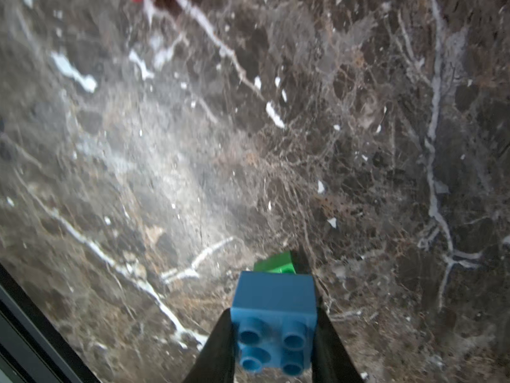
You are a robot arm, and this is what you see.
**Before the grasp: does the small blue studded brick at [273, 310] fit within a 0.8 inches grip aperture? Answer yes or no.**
No

